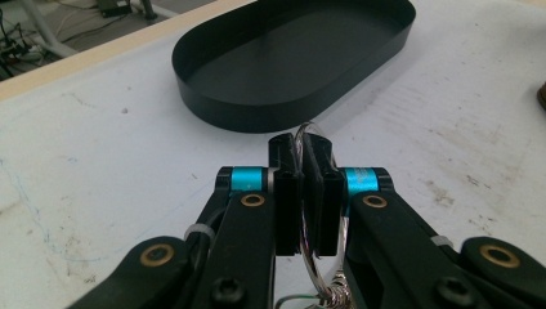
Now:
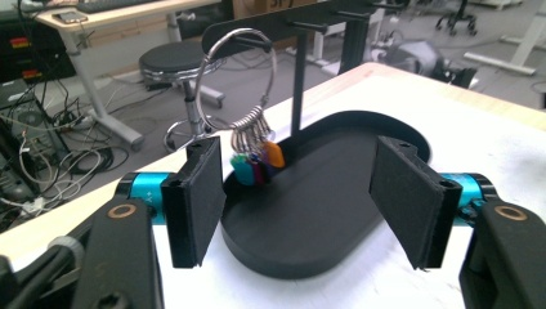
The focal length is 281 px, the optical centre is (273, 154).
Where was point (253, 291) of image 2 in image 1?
[217, 144]
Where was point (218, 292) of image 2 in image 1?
[177, 148]
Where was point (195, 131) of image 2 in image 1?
hidden
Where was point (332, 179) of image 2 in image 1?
[307, 47]
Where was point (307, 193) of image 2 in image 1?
[278, 60]
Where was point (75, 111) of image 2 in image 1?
[18, 39]
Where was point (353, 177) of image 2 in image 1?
[330, 45]
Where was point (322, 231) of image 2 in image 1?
[295, 90]
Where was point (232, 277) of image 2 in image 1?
[194, 134]
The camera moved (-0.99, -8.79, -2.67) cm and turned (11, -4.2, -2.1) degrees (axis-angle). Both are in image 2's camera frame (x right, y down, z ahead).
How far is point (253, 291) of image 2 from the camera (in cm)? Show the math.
In image 1: (217, 144)
Lens distortion: small
Without the rotation = (217, 144) rotated by (-11, 4.2, 2.1) degrees = (237, 196)
Disparity in y = 196 - 291 = -95 px
Pixels from centre = 196 - 154 = 42 px
Depth = (focal length * move down - pixels from centre * move ahead) / disparity = (281 * (-8.79) - 42 * (-2.67)) / (-95) = (-2469.99 - (-112.14)) / (-95) = -2357.85 / (-95) = 24.8 cm
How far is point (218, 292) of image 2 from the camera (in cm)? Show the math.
In image 1: (177, 148)
Lens distortion: small
Without the rotation = (177, 148) rotated by (-11, 4.2, 2.1) degrees = (198, 199)
Disparity in y = 199 - 292 = -93 px
Pixels from centre = 199 - 154 = 45 px
Depth = (focal length * move down - pixels from centre * move ahead) / disparity = (281 * (-8.79) - 45 * (-2.67)) / (-93) = (-2469.99 - (-120.15)) / (-93) = -2349.84 / (-93) = 25.3 cm
